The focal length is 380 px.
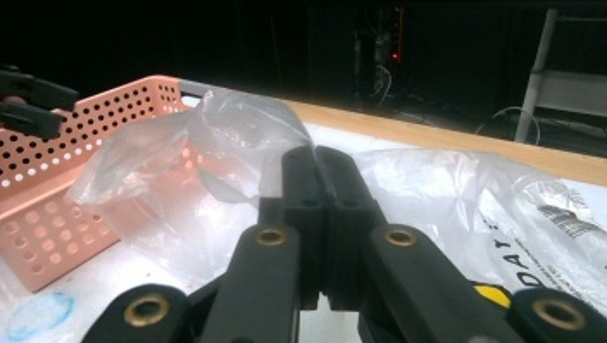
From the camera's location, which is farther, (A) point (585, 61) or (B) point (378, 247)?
(A) point (585, 61)

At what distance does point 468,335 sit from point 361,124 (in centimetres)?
52.0

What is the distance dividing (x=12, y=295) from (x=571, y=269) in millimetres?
437

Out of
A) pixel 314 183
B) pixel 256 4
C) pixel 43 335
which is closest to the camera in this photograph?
pixel 314 183

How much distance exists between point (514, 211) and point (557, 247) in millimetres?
41

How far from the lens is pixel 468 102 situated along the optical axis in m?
1.884

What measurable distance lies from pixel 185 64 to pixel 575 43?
152.6cm

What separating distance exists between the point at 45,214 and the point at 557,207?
0.414 meters

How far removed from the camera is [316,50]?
1565 mm

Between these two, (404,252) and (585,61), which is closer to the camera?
(404,252)

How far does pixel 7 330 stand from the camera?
278mm

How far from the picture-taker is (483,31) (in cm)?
172.0

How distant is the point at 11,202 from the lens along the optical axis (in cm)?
43.1

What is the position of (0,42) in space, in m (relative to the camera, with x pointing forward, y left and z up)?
(0.904, 0.771, 0.330)

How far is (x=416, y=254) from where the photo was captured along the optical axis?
0.227 feet

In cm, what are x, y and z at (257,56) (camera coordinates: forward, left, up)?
(156.6, 19.4, 48.7)

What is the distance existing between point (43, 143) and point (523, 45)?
1701 millimetres

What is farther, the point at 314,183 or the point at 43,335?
the point at 43,335

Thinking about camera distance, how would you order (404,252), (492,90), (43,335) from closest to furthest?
(404,252)
(43,335)
(492,90)

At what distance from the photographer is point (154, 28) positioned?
128.4cm

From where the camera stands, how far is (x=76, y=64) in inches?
42.53

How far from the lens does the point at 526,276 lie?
269mm

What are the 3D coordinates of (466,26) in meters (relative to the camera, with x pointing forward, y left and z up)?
(1.776, -0.759, 0.678)
